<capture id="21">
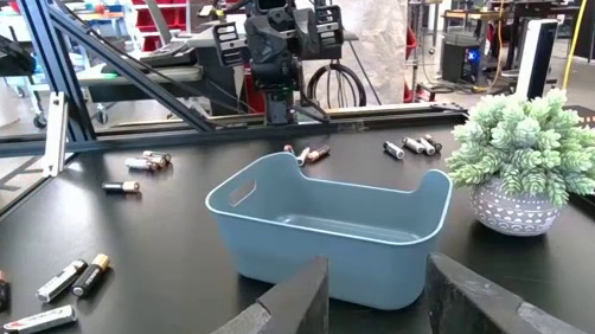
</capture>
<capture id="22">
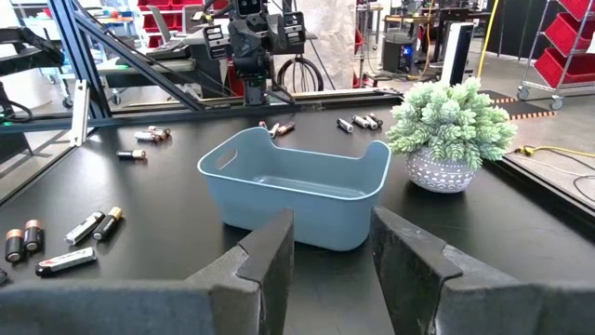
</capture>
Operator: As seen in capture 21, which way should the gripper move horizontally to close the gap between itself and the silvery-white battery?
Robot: Left.
